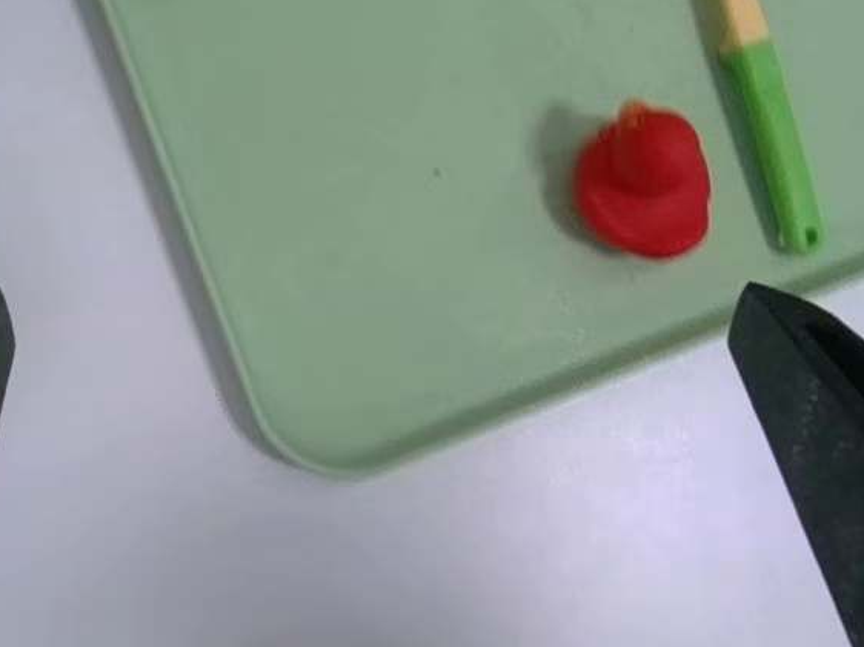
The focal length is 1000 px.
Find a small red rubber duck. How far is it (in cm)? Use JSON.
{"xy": [640, 172], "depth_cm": 31.3}
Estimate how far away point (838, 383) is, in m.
0.102
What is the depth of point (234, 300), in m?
0.329
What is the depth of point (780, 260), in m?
0.356
